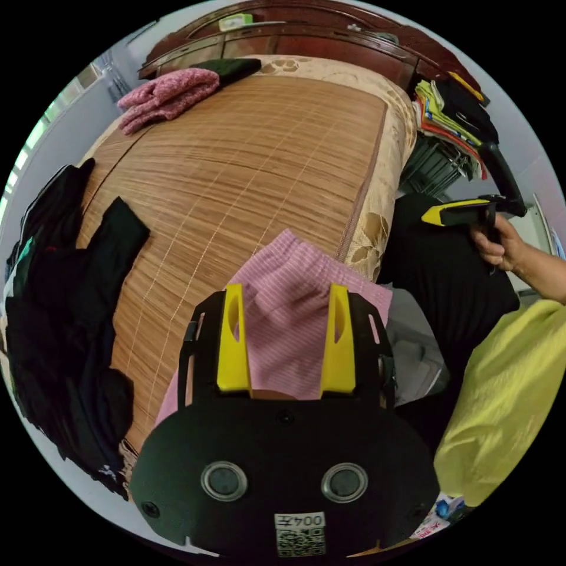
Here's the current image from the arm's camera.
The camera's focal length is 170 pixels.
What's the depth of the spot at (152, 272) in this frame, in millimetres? Approx. 288 millimetres.
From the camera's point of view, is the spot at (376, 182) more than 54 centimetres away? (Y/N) N.
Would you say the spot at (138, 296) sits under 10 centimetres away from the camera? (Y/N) N.
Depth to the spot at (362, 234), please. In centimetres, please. Approx. 28 centimetres.
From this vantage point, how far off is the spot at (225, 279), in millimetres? Approx. 278 millimetres.
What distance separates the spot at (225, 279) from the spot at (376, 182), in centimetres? Approx. 39 centimetres.
